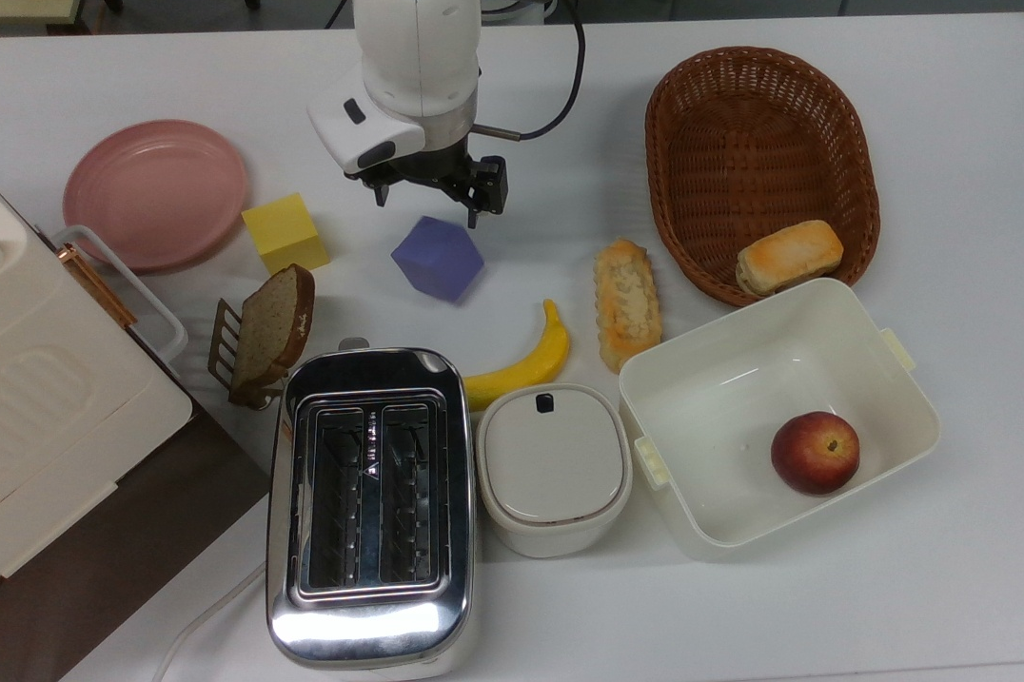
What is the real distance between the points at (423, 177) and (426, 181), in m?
0.06
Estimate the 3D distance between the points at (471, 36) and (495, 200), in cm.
21.4
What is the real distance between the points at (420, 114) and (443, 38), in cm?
8.0
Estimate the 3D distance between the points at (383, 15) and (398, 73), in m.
0.05
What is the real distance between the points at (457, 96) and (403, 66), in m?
0.06
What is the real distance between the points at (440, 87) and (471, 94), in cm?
4.0
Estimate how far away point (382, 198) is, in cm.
82.5
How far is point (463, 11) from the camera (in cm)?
55.0
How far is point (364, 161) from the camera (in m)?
0.65
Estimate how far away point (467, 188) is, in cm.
78.3
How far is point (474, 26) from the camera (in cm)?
57.6
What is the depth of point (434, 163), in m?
0.70
